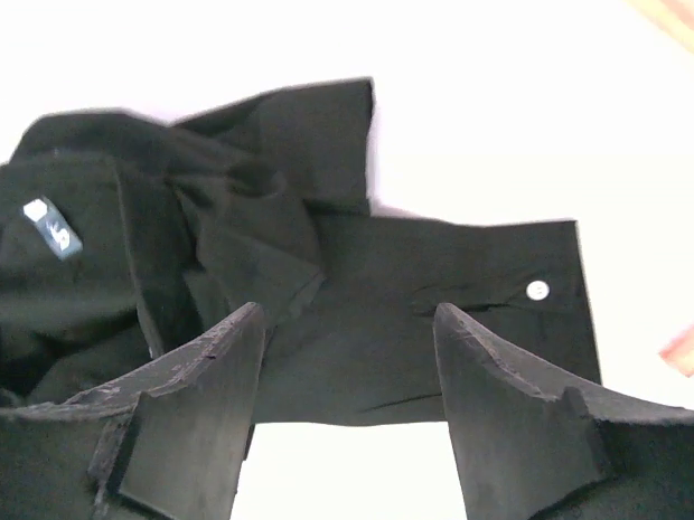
Input: Is the white cuff button located at [536, 290] out past 170 millimeters from the camera?
Output: yes
Input: Depth order question: does the surface at [476, 385] come after the surface at [596, 152] going away from the camera?
Output: no
Input: Guess how far the flat sleeve located at [439, 285] is from the lens.
Output: 287 millimeters
Input: The white cuff button located at [536, 290] is how far from the flat sleeve located at [439, 285]?
Output: 60 millimeters
